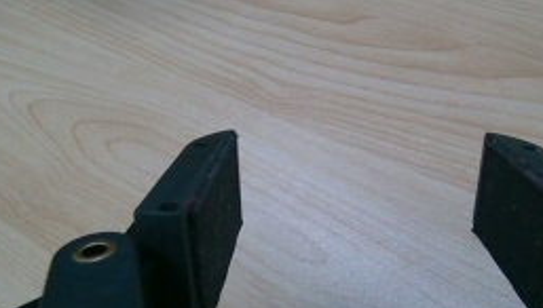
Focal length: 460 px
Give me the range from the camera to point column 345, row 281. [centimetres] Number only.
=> 14.1
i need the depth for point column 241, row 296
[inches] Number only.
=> 5.6
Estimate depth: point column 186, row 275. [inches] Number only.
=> 2.9
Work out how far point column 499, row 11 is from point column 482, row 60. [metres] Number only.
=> 0.044
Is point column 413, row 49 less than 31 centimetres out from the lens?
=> Yes
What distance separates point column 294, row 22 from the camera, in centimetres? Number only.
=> 23.8
